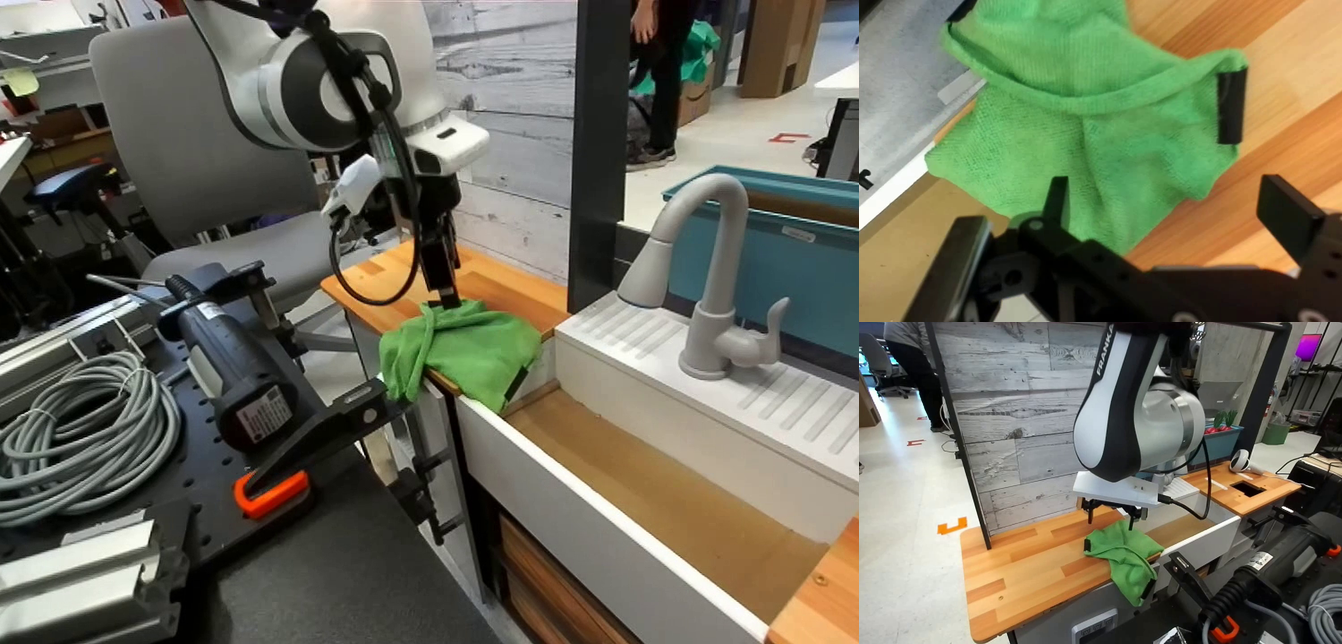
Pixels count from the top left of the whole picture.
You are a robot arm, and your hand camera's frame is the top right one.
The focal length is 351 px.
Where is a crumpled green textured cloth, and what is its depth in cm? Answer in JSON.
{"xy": [1086, 140], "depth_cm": 20.6}
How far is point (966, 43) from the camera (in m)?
0.189
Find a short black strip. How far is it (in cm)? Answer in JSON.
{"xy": [1231, 106], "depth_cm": 20.1}
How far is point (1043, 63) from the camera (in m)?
0.189
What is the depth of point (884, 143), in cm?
84.0
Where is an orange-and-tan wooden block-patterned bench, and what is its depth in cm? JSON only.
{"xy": [1326, 96], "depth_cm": 21.8}
